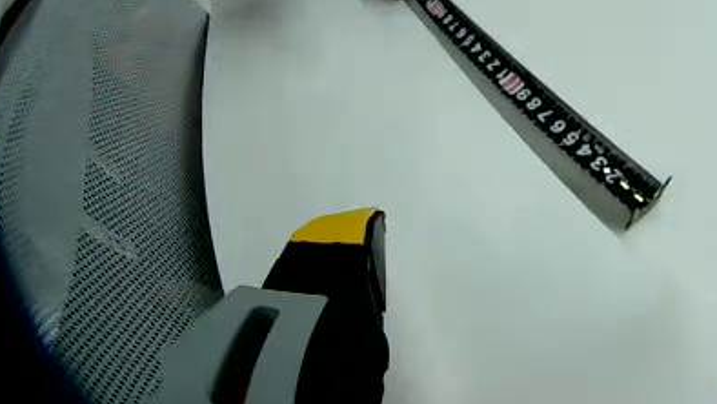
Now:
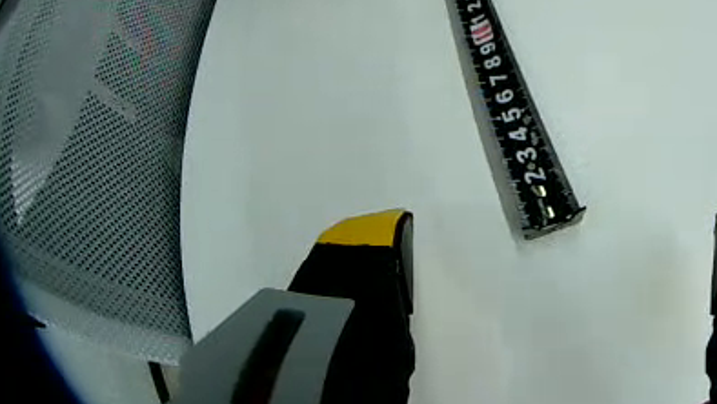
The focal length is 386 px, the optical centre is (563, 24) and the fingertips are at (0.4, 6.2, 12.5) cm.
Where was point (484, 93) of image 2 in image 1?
[541, 129]
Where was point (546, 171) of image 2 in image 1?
[621, 169]
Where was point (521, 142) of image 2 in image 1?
[589, 156]
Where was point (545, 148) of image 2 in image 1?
[612, 152]
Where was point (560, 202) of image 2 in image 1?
[644, 187]
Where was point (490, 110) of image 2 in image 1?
[553, 140]
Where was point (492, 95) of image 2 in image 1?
[547, 128]
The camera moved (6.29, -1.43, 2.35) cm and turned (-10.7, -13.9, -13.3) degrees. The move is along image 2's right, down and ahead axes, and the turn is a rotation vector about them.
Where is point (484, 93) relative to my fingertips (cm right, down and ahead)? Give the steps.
Match in image 1: (541, 129)
Lens distortion: small
Corrected for the turn = (541, 129) rotated by (10.7, 13.9, 13.3) degrees = (619, 59)
Parallax in x = 619 − 484 = 135 px
Pixels from centre = 619 − 563 = 56 px
Depth = (focal length × move right − pixels from centre × move ahead) ÷ parallax = (386 × 6.29 − 56 × 2.35) ÷ 135 = (2427.94 − 131.6) ÷ 135 = 2296.34 ÷ 135 = 17.0 cm
Right of the camera = (x − centre x) × depth ÷ focal length = (484 − 563) × 17.0 ÷ 386 = -3.5 cm
Down from the camera = (y − centre y) × depth ÷ focal length = (93 − 24) × 17.0 ÷ 386 = 3.0 cm
From the fingertips = (right, down, depth) − fingertips = (-3.5, 3.0, 17.0) − (0.4, 6.2, 12.5) = (-3.9, -3.2, 4.5) cm
Between the fingers? no
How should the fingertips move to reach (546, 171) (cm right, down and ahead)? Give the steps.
Match in image 1: (621, 169)
Lens distortion: small
Corrected for the turn = (621, 169) rotated by (10.7, 13.9, 13.3) degrees = (688, 117)
Parallax in x = 688 − 546 = 142 px
Pixels from centre = 688 − 563 = 125 px
Depth = (focal length × move right − pixels from centre × move ahead) ÷ parallax = (386 × 6.29 − 125 × 2.35) ÷ 142 = (2427.94 − 293.75) ÷ 142 = 2134.19 ÷ 142 = 15.0 cm
Right of the camera ≈ -0.7 cm
Down from the camera ≈ 6.1 cm
From the fingertips = (right, down, depth) − fingertips = (-0.7, 6.1, 15.0) − (0.4, 6.2, 12.5) = (-1.1, -0.1, 2.5) cm
Between the fingers? no
